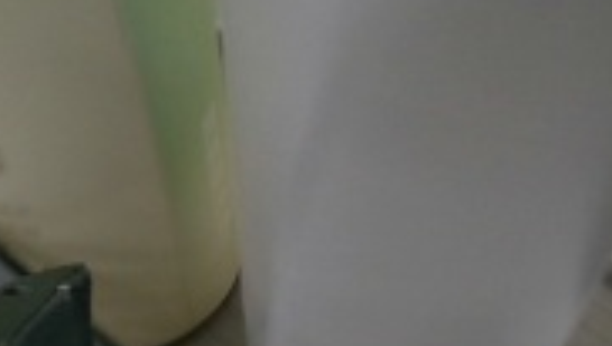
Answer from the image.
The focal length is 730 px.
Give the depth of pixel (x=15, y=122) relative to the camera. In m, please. It's roughly 0.147m from the lens.
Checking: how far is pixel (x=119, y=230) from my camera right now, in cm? It's roughly 17.9cm from the lens.
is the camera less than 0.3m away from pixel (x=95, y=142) Yes.
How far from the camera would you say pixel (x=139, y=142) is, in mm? 163mm from the camera.
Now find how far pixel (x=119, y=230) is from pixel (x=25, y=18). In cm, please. I'd say 6.3cm.
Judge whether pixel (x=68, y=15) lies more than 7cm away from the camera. Yes.
